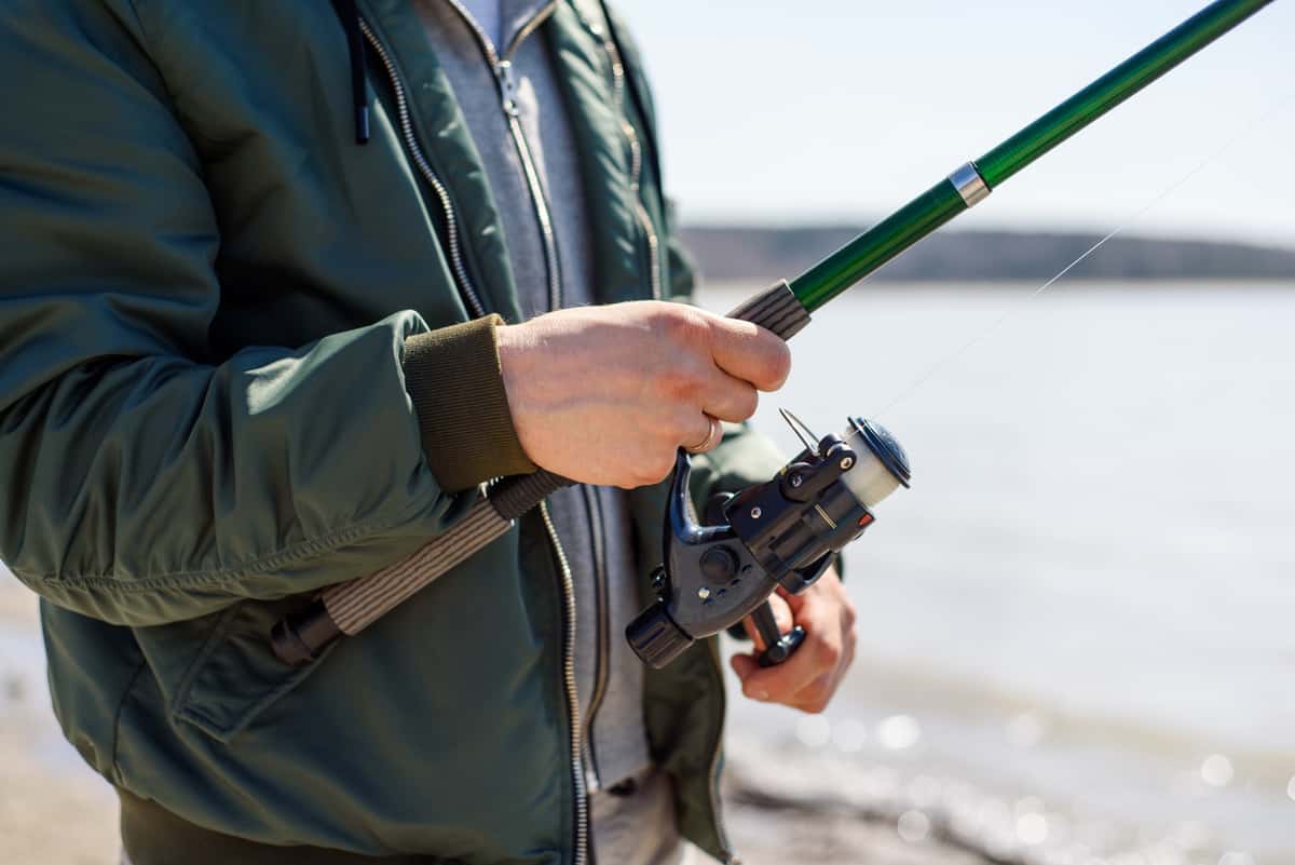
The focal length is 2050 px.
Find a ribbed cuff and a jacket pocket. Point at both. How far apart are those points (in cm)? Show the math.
Ribbed cuff: at (462, 404), depth ≈ 77.0 cm
Jacket pocket: at (239, 671), depth ≈ 83.1 cm
Offset in the image plane ≈ 14.4 cm
Depth offset = 83.1 - 77.0 = 6.1 cm
Distance = √(offset in the image plane² + depth offset²) = √(14.4² + 6.1²) = 15.6 cm
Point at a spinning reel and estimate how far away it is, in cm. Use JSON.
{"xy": [763, 541], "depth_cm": 82.6}
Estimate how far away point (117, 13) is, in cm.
78.4
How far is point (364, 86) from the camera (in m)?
0.840
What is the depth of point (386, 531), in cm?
77.1
